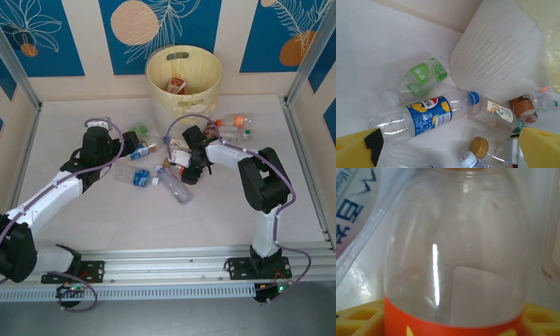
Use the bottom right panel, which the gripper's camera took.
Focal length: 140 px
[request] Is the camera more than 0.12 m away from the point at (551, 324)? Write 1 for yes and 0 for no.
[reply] 0
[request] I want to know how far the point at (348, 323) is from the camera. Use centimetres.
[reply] Around 5.9 cm
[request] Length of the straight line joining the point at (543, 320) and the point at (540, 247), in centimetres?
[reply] Around 4.8 cm
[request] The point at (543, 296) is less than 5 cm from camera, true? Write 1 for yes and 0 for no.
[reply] 0
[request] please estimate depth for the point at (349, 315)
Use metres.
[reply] Around 0.065 m
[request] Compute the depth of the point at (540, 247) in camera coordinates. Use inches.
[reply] Around 3.6 in
